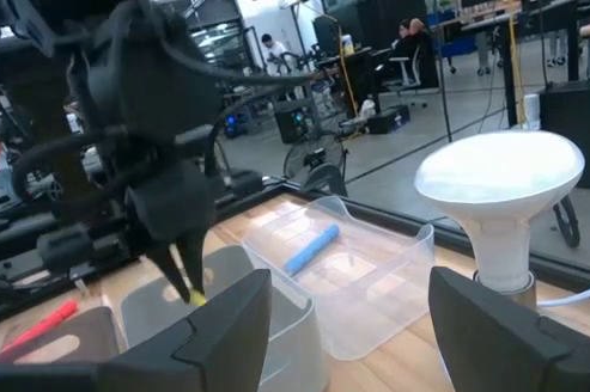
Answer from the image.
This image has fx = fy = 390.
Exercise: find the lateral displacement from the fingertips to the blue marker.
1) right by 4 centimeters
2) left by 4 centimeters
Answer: 2
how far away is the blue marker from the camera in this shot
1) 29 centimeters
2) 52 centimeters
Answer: 2
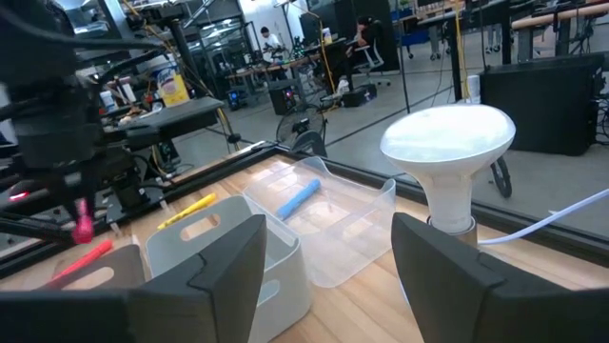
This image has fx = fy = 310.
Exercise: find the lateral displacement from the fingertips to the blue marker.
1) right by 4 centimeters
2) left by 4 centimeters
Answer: 2
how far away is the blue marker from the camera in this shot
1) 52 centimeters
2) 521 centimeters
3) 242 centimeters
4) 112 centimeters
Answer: 1
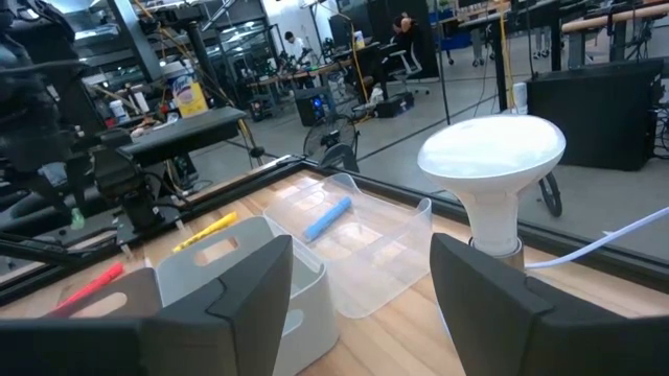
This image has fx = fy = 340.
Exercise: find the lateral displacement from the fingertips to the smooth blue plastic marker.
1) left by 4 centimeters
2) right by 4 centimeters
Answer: 1
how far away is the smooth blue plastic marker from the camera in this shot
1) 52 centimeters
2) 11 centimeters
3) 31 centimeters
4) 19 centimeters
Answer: 1
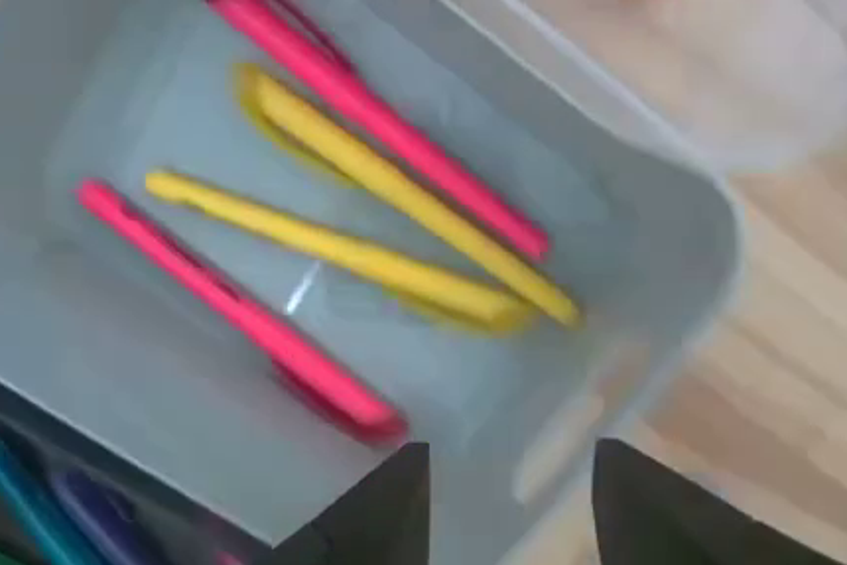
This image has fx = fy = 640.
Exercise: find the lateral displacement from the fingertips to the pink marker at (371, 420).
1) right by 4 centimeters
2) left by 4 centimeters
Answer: 2
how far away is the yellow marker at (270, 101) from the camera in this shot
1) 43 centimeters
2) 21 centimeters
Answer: 2
